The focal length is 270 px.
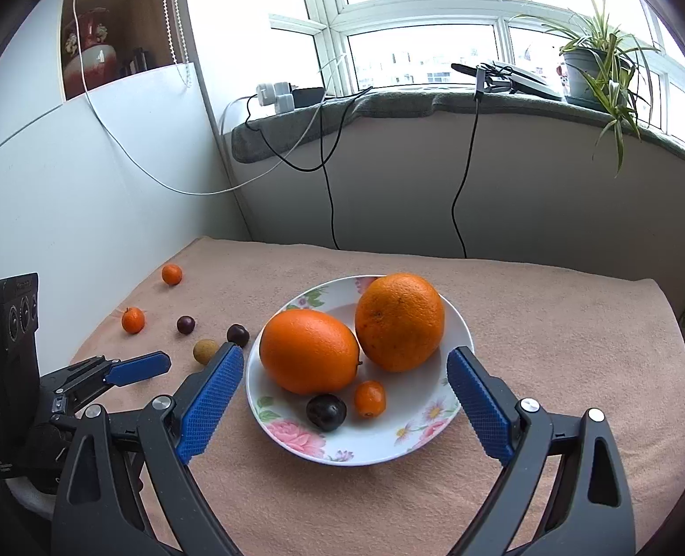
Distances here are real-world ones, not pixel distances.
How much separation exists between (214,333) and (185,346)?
43 millimetres

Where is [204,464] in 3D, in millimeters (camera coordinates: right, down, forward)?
(-113, 154, 162)

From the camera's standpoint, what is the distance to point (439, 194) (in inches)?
15.52

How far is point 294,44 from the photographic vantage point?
72.0cm

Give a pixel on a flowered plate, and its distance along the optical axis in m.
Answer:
[409, 428], 0.153 m

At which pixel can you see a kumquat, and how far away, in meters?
(369, 398), 0.174 meters

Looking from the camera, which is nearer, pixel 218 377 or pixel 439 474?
pixel 218 377

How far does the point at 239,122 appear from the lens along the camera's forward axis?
52.6 cm

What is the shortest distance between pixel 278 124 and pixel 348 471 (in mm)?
516

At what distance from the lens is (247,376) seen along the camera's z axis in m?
0.20

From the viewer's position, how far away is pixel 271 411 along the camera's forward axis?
177 mm

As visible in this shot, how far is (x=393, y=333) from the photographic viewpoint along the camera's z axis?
0.586 ft

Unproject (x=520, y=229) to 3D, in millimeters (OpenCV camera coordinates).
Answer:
(288, -78, 367)

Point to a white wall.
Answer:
[78, 193]

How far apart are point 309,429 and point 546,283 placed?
28.0cm

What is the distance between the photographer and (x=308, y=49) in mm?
804

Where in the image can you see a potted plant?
[593,70]

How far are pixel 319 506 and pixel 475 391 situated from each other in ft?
0.45

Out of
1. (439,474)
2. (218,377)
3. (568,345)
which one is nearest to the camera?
(218,377)

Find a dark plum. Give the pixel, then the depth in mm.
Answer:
(326, 412), 166 mm

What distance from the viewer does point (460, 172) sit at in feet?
1.18

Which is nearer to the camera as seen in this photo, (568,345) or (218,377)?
(218,377)
